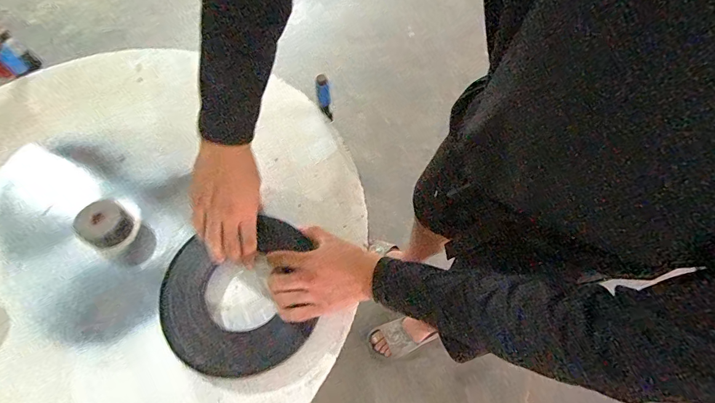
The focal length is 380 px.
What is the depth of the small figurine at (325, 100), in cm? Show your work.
Opposite edges: (324, 74), (330, 121)
Real size ≈ 8.5 cm
Apparent size = √((330 − 324)² + (121 − 74)²) = 47 px
Distance from the camera = focal length × real size ÷ apparent size = 380 × 8.5 ÷ 47 = 68.7 cm
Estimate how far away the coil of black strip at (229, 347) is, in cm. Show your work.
Opposite edges: (258, 215), (258, 373)
Real size ≈ 22.3 cm
Apparent size = 373 − 215 = 158 px
Distance from the camera = focal length × real size ÷ apparent size = 380 × 22.3 ÷ 158 = 53.6 cm
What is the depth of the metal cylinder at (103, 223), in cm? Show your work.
Opposite edges: (84, 241), (124, 207)
Real size ≈ 8.1 cm
Apparent size = √((124 − 84)² + (241 − 207)²) = 52 px
Distance from the camera = focal length × real size ÷ apparent size = 380 × 8.1 ÷ 52 = 59.2 cm
